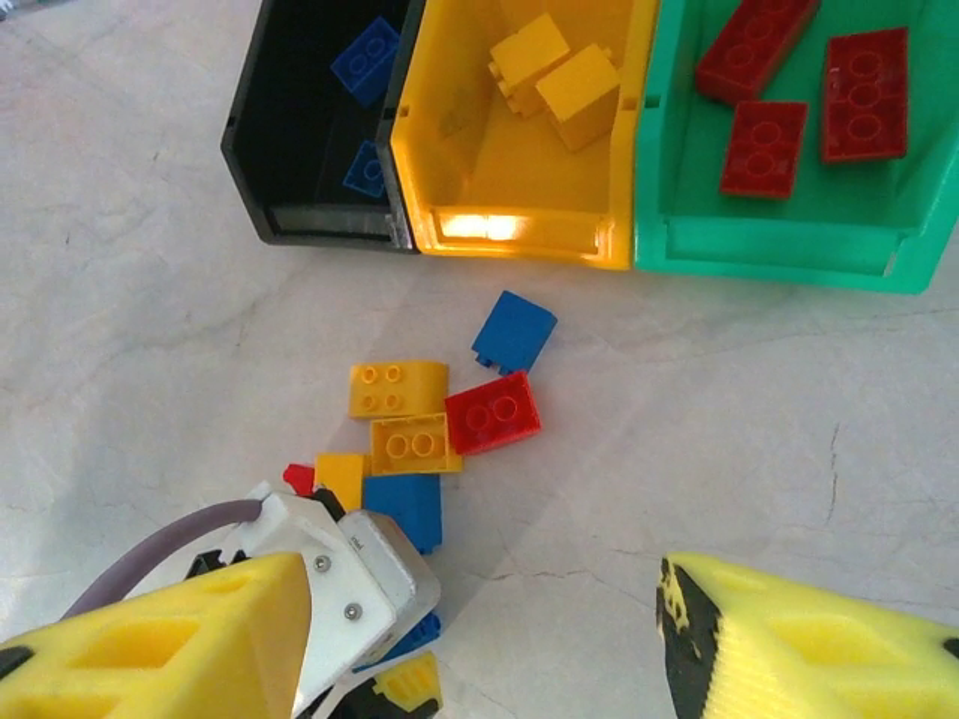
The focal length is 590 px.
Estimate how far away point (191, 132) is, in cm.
48.2
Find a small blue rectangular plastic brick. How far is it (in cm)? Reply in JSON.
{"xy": [511, 340], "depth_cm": 32.1}
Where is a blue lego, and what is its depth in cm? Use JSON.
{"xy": [364, 179], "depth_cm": 37.9}
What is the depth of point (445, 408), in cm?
33.9
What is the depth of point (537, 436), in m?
0.321
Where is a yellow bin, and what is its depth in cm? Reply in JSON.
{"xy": [495, 186], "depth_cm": 35.6}
